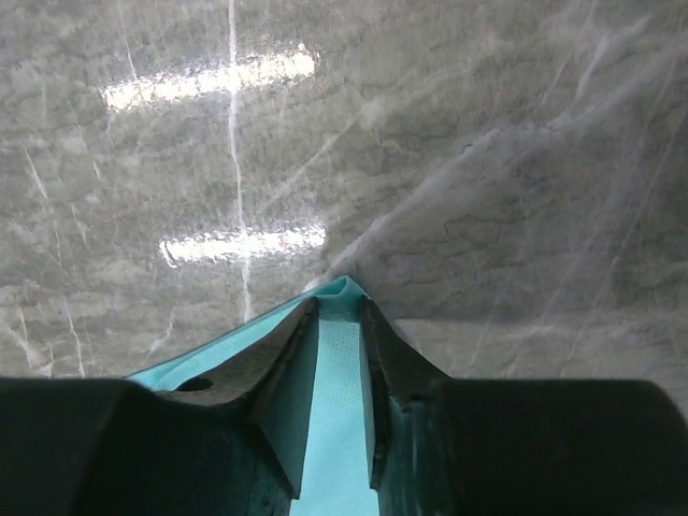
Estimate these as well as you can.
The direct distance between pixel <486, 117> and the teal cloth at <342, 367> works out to 10 centimetres.
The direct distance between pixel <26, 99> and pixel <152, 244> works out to 6 centimetres.
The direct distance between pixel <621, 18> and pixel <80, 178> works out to 17 centimetres.
